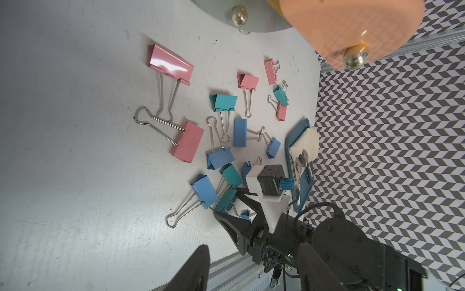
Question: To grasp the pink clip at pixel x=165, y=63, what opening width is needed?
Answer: 2.6 centimeters

